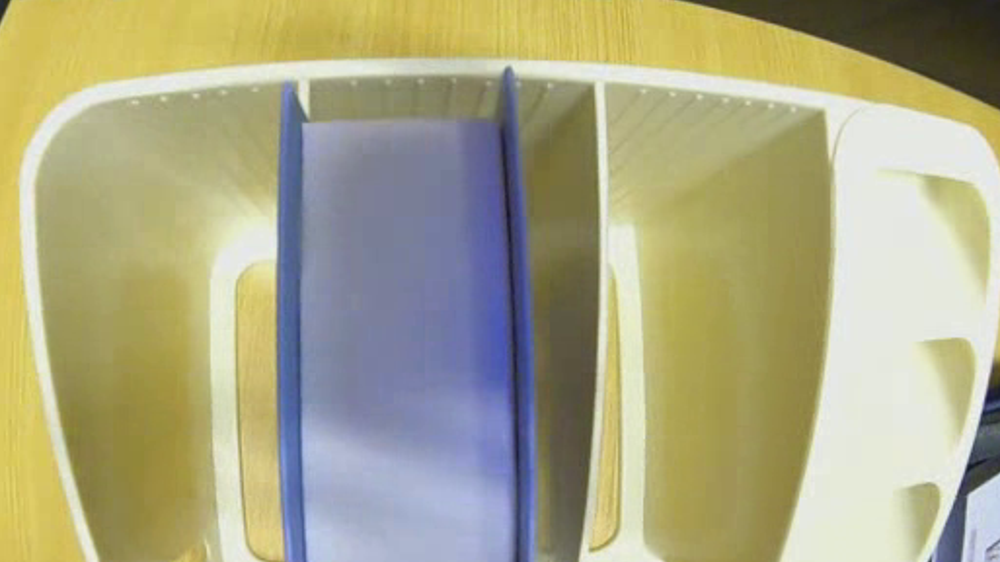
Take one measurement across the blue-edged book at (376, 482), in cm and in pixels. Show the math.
Real span: about 4.3 cm
Edge pixels: (280, 485), (532, 478)
Apparent span = sqrt((532 - 280)^2 + (485 - 478)^2) = 252 px
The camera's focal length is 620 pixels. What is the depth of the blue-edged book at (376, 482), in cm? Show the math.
Distance = focal length * real span / apparent span = 620 * 4.3 / 252 = 10.6 cm
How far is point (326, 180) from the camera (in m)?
0.109
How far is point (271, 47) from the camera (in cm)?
32.3
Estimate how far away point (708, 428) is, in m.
0.243
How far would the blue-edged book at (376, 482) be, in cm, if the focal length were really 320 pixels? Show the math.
Distance = focal length * real span / apparent span = 320 * 4.3 / 252 = 5.5 cm
